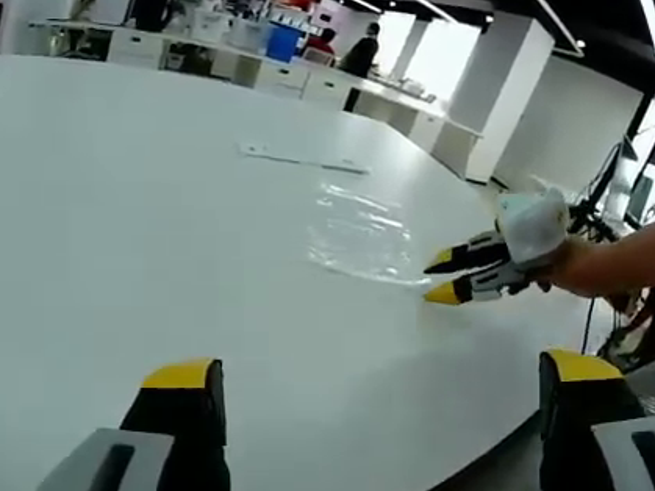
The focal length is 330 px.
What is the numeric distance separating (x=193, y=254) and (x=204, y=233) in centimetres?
4.0

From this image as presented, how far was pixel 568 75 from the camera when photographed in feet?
11.27

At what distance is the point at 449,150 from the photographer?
4.02 m

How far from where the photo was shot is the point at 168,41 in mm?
1852

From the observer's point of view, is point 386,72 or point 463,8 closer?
point 463,8

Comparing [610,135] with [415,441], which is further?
[610,135]

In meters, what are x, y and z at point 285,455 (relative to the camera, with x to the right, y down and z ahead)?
(-0.035, 0.148, 0.198)

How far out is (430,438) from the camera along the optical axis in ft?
0.78

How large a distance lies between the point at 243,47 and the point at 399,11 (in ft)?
14.46

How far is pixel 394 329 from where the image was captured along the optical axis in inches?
13.53

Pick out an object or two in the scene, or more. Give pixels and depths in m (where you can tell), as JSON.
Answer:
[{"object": "clear plastic zip bag", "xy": [357, 241]}, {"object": "white table", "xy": [57, 238]}, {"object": "thin flat strip", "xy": [300, 157], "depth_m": 0.665}]

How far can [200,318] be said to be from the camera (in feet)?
0.90

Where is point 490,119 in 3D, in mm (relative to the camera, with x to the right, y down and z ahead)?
(2036, -1577, 3604)

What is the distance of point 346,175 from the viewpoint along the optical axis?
0.66m

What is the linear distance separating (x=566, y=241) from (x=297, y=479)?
0.33 metres

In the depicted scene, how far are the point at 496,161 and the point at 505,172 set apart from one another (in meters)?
0.54

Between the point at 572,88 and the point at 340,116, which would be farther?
the point at 572,88

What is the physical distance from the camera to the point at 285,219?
45.2cm
